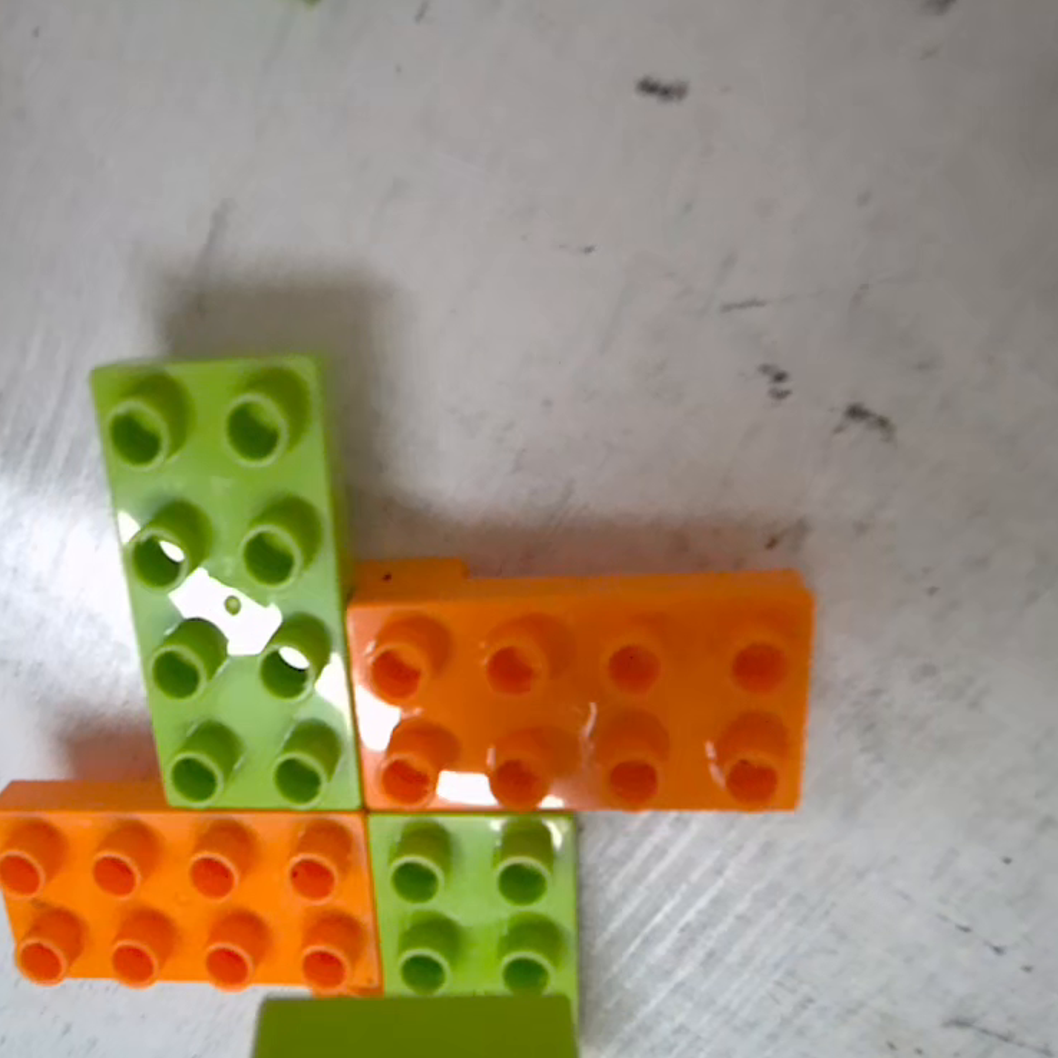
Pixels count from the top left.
The width of the orange brick at (598,696) is 32 millimeters.
The small lime-green square plastic brick at (473,875) and the orange brick at (598,696) are 35 millimeters apart.
The depth of the small lime-green square plastic brick at (473,875) is 152 millimeters.
